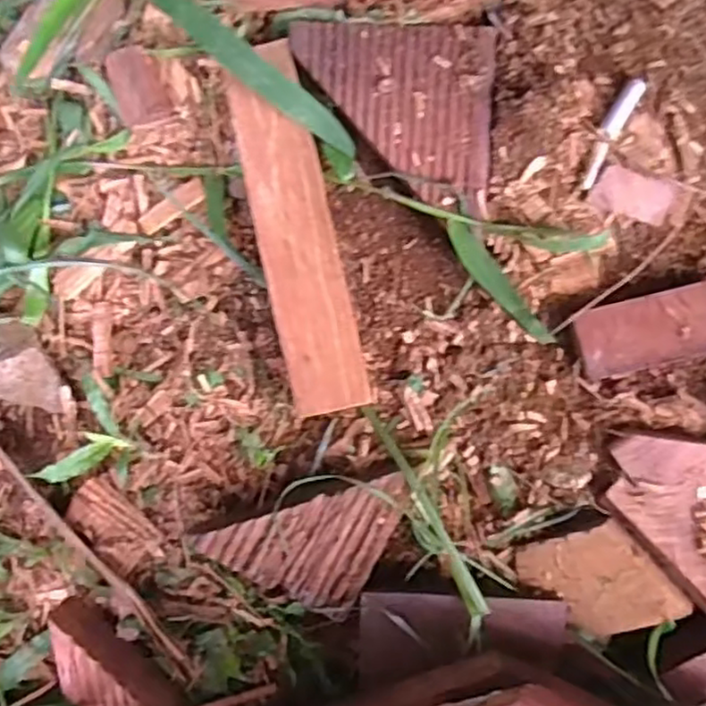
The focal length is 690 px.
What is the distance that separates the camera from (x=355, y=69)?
297mm

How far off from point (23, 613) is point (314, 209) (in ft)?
0.715

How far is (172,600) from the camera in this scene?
29.5cm

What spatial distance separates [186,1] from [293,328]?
0.431 ft

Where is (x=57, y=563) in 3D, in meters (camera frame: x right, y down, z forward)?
(-0.130, 0.092, 0.302)

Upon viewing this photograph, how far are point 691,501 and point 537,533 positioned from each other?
63 mm

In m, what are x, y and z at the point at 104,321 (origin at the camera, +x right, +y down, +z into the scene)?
(-0.112, -0.014, 0.310)

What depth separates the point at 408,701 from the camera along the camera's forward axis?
0.264m

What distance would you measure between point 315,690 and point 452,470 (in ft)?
0.361

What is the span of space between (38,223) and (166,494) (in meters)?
0.131

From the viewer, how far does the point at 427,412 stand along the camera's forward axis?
0.301 meters

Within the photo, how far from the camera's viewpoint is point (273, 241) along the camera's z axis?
285 mm

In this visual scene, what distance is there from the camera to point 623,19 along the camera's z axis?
1.031ft

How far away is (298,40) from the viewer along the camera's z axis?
0.968ft

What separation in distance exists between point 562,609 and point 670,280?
150 millimetres

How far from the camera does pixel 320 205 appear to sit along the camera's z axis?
0.285 metres

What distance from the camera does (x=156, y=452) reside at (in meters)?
0.299

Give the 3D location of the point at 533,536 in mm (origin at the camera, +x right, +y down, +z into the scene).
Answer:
(77, 78, 293)
